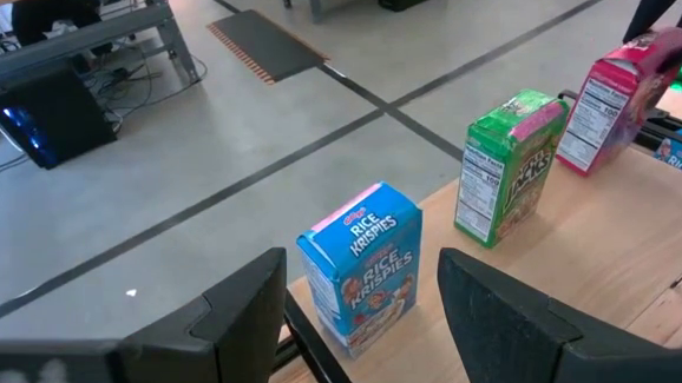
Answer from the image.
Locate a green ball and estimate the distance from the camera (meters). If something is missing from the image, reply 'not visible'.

not visible

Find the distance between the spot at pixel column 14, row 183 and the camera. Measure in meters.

2.23 m

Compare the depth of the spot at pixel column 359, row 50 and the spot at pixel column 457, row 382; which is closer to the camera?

the spot at pixel column 457, row 382

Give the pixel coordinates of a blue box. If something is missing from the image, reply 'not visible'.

column 360, row 273

